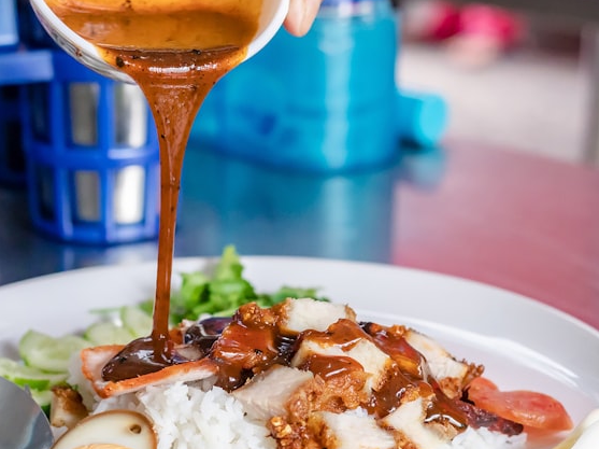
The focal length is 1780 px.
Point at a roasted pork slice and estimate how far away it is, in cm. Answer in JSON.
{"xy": [157, 378], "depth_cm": 62.1}
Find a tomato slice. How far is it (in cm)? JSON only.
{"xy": [524, 408], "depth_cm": 64.4}
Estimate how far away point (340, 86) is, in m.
0.907
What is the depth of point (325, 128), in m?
0.923
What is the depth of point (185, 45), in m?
0.650
